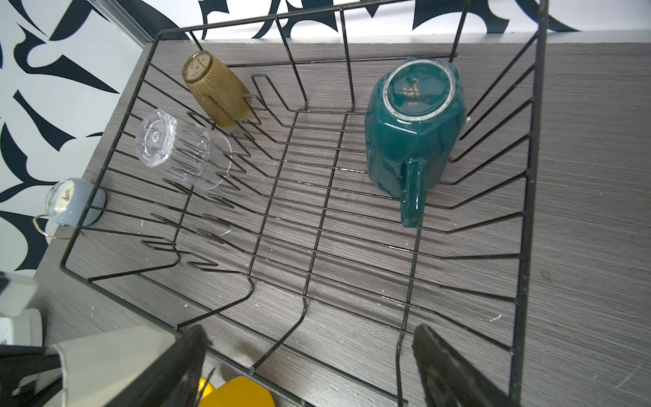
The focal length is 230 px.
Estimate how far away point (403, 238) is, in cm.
26.6
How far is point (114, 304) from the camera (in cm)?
38.9
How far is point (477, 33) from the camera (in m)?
0.329
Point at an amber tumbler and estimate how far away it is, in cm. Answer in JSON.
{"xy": [215, 92], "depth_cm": 31.5}
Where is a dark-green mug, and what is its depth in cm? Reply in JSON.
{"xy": [411, 130], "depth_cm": 16.0}
